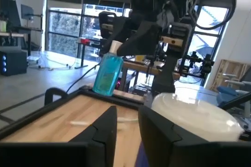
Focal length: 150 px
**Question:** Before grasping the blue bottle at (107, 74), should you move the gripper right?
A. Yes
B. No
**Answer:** B

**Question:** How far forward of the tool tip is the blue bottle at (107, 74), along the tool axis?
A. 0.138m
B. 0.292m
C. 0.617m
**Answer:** A

